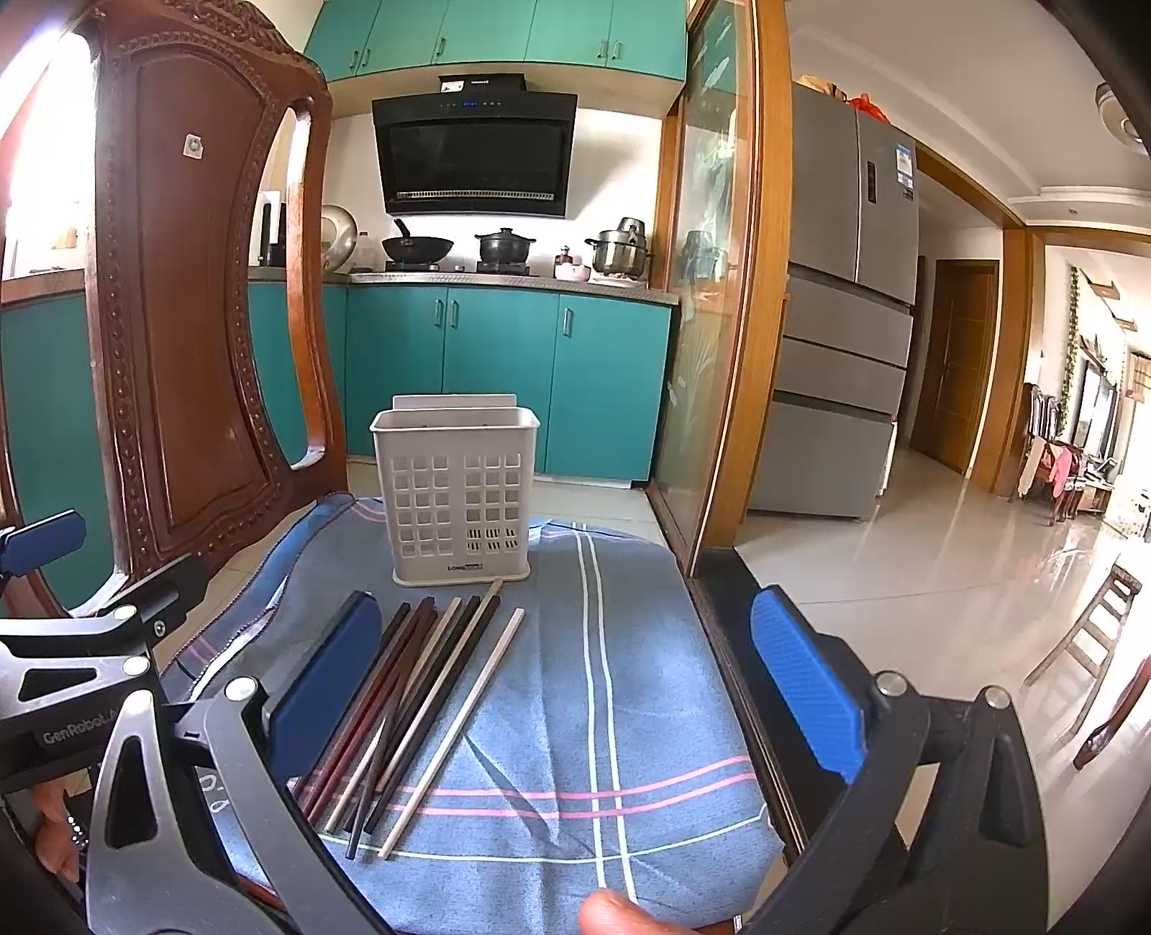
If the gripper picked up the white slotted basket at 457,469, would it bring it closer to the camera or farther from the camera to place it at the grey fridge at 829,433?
farther
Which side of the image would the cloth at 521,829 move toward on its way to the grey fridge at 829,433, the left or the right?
right
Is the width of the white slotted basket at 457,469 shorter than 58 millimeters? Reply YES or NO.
NO
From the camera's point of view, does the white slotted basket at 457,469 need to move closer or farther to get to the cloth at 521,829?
closer
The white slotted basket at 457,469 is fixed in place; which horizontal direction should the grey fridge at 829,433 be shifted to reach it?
left
